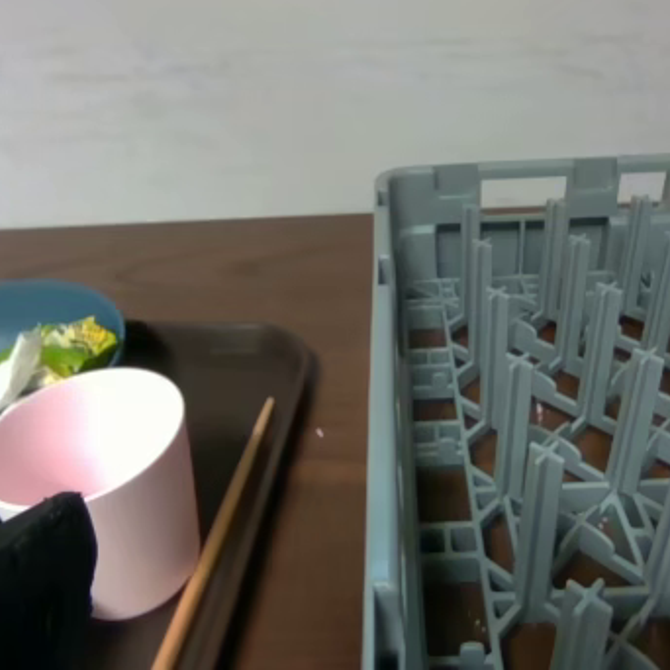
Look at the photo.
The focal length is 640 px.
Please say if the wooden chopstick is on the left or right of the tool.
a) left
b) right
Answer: a) left
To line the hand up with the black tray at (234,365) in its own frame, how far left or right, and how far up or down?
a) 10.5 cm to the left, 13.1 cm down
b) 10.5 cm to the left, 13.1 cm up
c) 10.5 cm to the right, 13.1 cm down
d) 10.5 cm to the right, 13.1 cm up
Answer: a) 10.5 cm to the left, 13.1 cm down
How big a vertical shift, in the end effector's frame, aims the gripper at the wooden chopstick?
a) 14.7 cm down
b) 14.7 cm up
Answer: a) 14.7 cm down
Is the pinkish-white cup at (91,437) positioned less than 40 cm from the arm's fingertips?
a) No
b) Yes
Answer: b) Yes
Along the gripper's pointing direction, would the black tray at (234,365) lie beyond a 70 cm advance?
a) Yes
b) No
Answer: b) No
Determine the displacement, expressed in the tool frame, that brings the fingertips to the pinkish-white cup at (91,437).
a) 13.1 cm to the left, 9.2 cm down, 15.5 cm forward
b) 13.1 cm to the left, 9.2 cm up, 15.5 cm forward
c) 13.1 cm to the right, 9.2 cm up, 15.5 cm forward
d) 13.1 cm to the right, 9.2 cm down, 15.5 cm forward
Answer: a) 13.1 cm to the left, 9.2 cm down, 15.5 cm forward
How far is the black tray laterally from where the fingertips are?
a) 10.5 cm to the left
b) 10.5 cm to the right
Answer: a) 10.5 cm to the left
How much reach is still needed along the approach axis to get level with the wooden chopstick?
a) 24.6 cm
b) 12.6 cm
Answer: b) 12.6 cm
